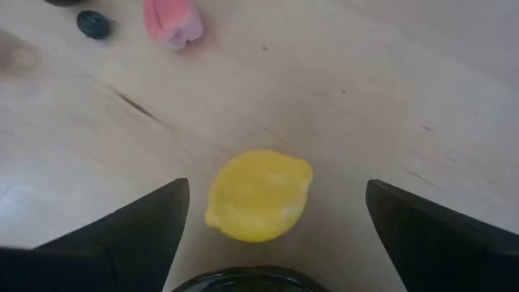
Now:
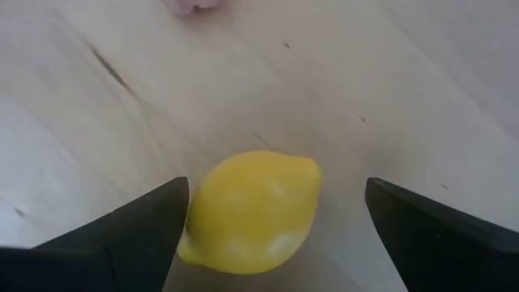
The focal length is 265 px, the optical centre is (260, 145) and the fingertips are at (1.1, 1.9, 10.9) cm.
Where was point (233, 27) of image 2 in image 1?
[221, 49]
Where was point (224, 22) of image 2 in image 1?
[212, 46]
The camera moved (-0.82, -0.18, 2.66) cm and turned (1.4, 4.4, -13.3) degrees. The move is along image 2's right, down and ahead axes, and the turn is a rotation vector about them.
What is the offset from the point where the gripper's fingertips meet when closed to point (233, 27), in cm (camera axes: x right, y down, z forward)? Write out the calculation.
Same point in image 1: (221, 49)
Lens distortion: small
With the camera's turn undone = (221, 49) rotated by (-1.4, -4.4, 13.3) degrees = (223, 46)
Shift in y = 46 - 27 = 19 px
Pixels from centre = 46 - 145 = -99 px
Depth = (focal length * move down - pixels from centre * move ahead) / shift = (265 * (-0.18) - (-99) * 2.66) / 19 = (-47.7 - (-263.34)) / 19 = 215.64 / 19 = 11.3 cm
Right of the camera = (x - centre x) * depth / focal length = (233 - 260) * 11.3 / 265 = -1.2 cm
Down from the camera = (y - centre y) * depth / focal length = (27 - 145) * 11.3 / 265 = -5.0 cm
From the fingertips = (right, down, depth) - fingertips = (-1.2, -5.0, 11.3) - (1.1, 1.9, 10.9) = (-2.3, -6.9, 0.4) cm
Would the fingertips close on that exact spot? no
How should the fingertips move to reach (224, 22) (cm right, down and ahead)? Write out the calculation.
Same point in image 1: (212, 46)
Lens distortion: small
With the camera's turn undone = (212, 46) rotated by (-1.4, -4.4, 13.3) degrees = (215, 41)
Shift in y = 41 - 22 = 19 px
Pixels from centre = 41 - 145 = -104 px
Depth = (focal length * move down - pixels from centre * move ahead) / shift = (265 * (-0.18) - (-104) * 2.66) / 19 = (-47.7 - (-276.64)) / 19 = 228.94 / 19 = 12.0 cm
Right of the camera = (x - centre x) * depth / focal length = (224 - 260) * 12.0 / 265 = -1.6 cm
Down from the camera = (y - centre y) * depth / focal length = (22 - 145) * 12.0 / 265 = -5.6 cm
From the fingertips = (right, down, depth) - fingertips = (-1.6, -5.6, 12.0) - (1.1, 1.9, 10.9) = (-2.7, -7.5, 1.1) cm
Would the fingertips close on that exact spot? no
